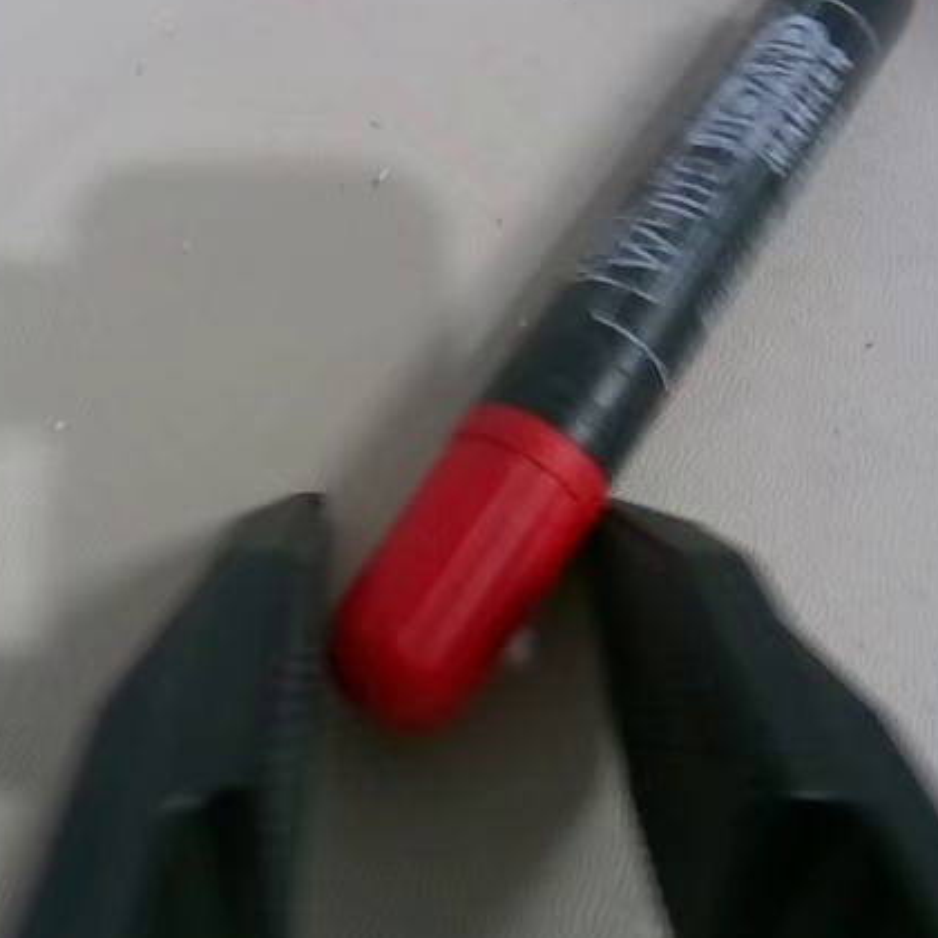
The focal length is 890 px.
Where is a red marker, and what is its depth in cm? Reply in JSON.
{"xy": [510, 501], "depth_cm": 8.8}
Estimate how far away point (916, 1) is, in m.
0.129
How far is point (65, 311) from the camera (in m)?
0.114
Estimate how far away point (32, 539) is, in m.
0.102
